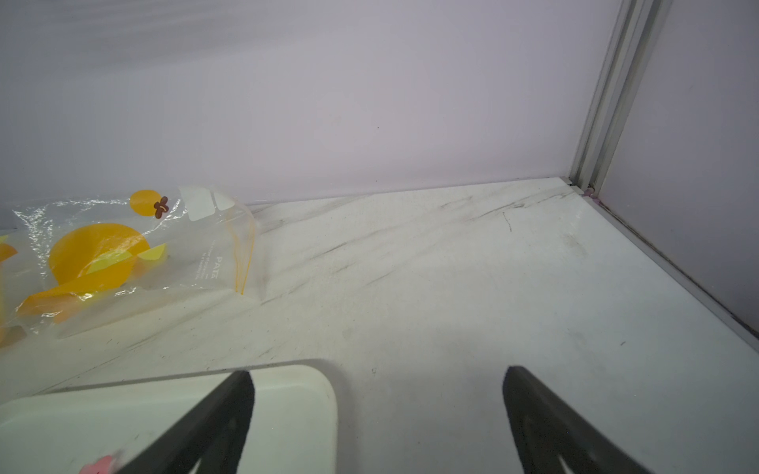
How far ahead, along the approach direction, is the white tray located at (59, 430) from the gripper fingers?
Answer:
1.7 inches.
Relative to where the hand is now, is the ziploc bag located at (148, 251) left or right?
Answer:
Left, as far as I can tell.
How far above or below the gripper's pointing line does the white tray sit in the in-hand camera?
Answer:
It's 4.3 inches down.
How far must the arm move sideways so the gripper is aligned with the white tray?
Answer:
For the white tray: 8.5 inches to the left.
How far forward must the end effector still travel before its fingertips draw even with the ziploc bag located at (148, 251)?
Answer:
Around 6.3 inches forward.
